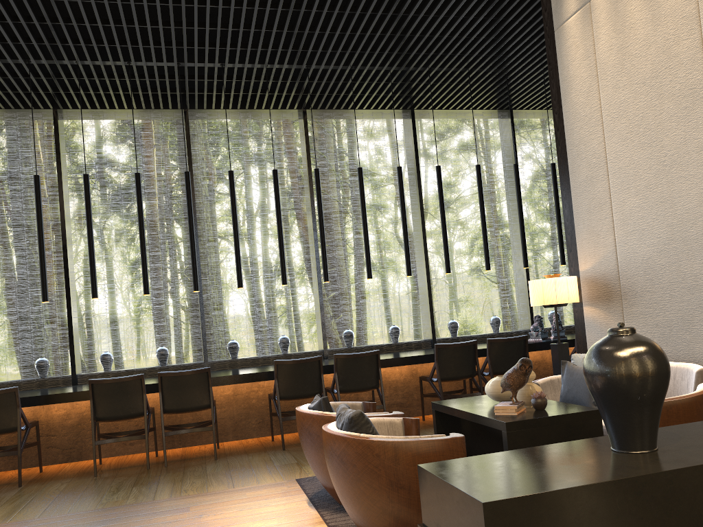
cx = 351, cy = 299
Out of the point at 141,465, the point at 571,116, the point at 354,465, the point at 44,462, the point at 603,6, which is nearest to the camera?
the point at 354,465

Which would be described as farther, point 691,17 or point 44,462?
point 44,462

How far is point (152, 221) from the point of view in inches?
783

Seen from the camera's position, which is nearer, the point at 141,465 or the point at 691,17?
the point at 691,17

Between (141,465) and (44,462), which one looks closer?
(141,465)

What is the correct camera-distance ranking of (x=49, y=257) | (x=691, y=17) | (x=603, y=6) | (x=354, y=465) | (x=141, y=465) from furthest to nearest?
(x=49, y=257), (x=141, y=465), (x=603, y=6), (x=691, y=17), (x=354, y=465)

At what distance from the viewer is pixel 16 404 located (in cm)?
515

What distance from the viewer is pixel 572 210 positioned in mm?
5041

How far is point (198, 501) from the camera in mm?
4106

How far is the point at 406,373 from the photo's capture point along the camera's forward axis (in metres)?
6.79

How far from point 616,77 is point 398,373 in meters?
3.67

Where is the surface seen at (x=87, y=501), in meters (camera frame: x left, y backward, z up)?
(1.89, -4.35, -1.45)

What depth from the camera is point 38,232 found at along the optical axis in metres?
5.98

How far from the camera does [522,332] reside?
338 inches

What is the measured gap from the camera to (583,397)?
402 cm

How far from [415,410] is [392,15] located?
13.7 feet

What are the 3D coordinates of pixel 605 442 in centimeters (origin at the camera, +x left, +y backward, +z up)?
(-105, -251, -59)

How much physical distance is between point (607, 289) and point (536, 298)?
1.74ft

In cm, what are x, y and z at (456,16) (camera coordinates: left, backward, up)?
(-102, -590, 275)

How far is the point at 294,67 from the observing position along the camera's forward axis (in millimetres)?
6612

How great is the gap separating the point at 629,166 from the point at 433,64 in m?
3.77

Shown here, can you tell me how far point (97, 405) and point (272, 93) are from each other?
4.24 meters

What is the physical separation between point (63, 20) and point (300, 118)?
336cm
